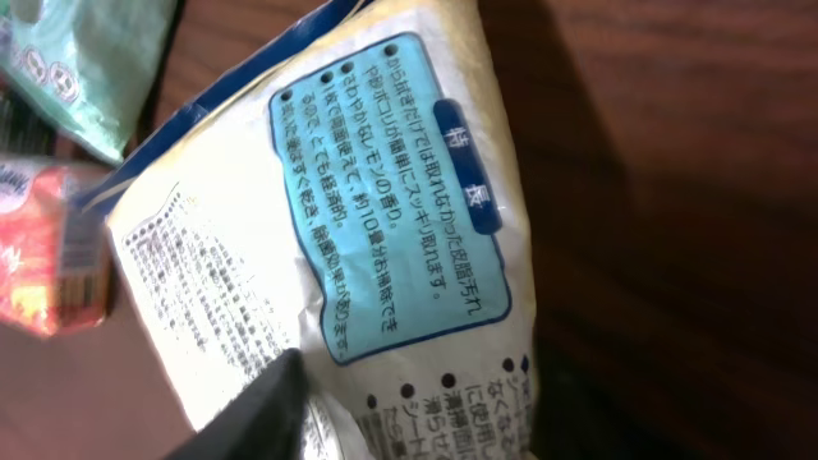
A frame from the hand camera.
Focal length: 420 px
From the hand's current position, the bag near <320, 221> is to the left.
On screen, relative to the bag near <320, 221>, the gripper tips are lower.
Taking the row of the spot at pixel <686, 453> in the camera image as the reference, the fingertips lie above it.
